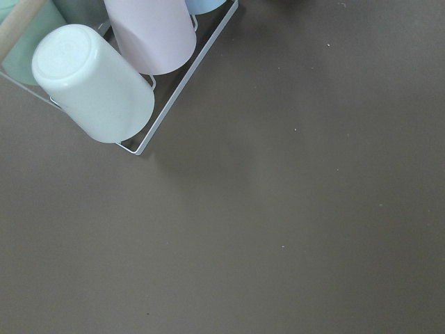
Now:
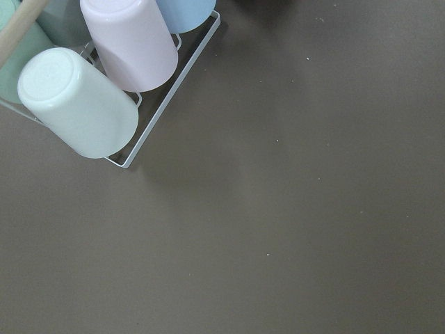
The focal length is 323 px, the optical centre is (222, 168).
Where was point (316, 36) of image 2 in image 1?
[337, 21]
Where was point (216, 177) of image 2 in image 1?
[231, 166]
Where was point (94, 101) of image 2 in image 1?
[110, 82]
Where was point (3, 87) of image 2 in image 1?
[15, 66]
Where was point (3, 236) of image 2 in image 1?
[13, 221]
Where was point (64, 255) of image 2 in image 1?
[74, 241]
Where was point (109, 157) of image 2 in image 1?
[121, 143]
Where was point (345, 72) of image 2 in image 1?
[367, 59]
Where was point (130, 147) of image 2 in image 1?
[143, 134]
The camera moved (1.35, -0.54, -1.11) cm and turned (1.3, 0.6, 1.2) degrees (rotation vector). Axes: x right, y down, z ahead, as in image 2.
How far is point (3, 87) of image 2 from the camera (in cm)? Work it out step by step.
Match in image 1: (15, 66)
Lens distortion: small
Without the rotation = (15, 66) rotated by (-1.3, -0.6, -1.2) degrees = (10, 78)
Parallax in y = 78 − 87 = -9 px, too small to triangulate
Depth ≈ 29.7 cm
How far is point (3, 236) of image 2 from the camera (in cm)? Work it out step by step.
Match in image 1: (13, 221)
Lens distortion: small
Without the rotation = (13, 221) rotated by (-1.3, -0.6, -1.2) degrees = (9, 233)
Parallax in x = 9 − 3 = 6 px, too small to triangulate
Depth ≈ 39.8 cm
